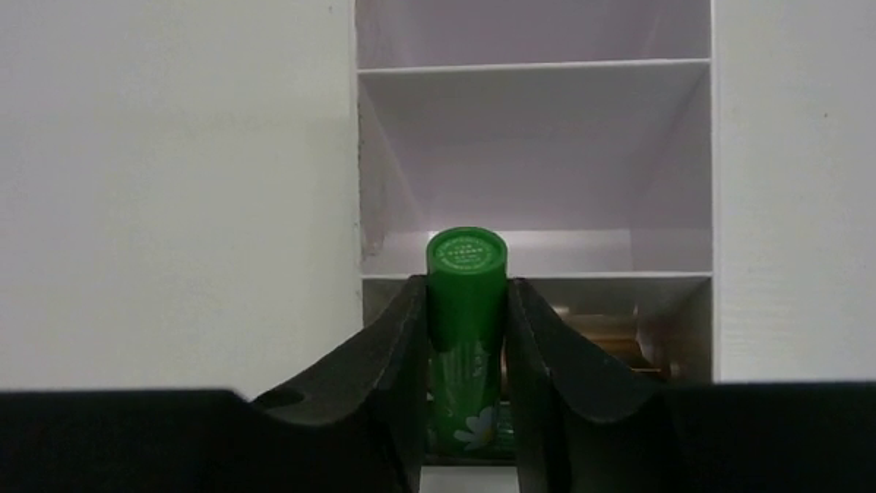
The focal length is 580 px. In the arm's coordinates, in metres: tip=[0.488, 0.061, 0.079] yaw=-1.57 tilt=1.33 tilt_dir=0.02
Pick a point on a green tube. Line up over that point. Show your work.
Green tube: at (467, 318)
Spot straight below the gripper: (467, 294)
Offset right in the picture ≈ 0.002 m
Offset up in the picture ≈ -0.010 m
Picture right, in the arm's axes = (cos(yaw), sin(yaw)) = (cos(-1.57), sin(-1.57)) = (0.001, -1.000)
Picture up, in the arm's axes = (-sin(yaw), cos(yaw)) = (1.000, 0.001)
Move = offset right × picture right + offset up × picture up = 0.002 × (0.001, -1.000) + (-0.010) × (1.000, 0.001) = (-0.010, -0.002) m
Target = tip + move = (0.488, 0.061) + (-0.010, -0.002) = (0.478, 0.059) m
Distance to move = √((-0.010)² + (-0.002)²) = 0.010 m
Lined up to begin with (within 0.02 m)? 0.010 < 0.02, so yes
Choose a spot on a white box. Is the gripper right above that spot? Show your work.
White box: at (534, 69)
Spot straight below the gripper: (467, 294)
Offset right in the picture ≈ 0.020 m
Offset up in the picture ≈ 0.052 m
Picture right, in the arm's axes = (cos(yaw), sin(yaw)) = (cos(-1.57), sin(-1.57)) = (0.001, -1.000)
Picture up, in the arm's axes = (-sin(yaw), cos(yaw)) = (1.000, 0.001)
Move = offset right × picture right + offset up × picture up = 0.020 × (0.001, -1.000) + 0.052 × (1.000, 0.001) = (0.052, -0.020) m
Target = tip + move = (0.488, 0.061) + (0.052, -0.020) = (0.540, 0.041) m
Distance to move = √(0.052² + (-0.020)²) = 0.056 m
Lined up (within 0.02 m)? 0.056 ≥ 0.02, so no
